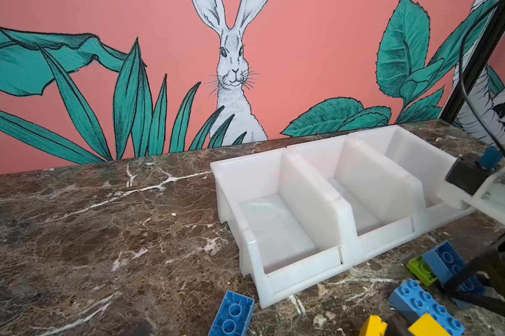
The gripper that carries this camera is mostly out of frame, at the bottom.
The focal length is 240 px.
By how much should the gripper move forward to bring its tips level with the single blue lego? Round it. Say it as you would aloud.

nine centimetres

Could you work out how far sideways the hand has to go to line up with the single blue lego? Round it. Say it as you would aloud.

left: three centimetres

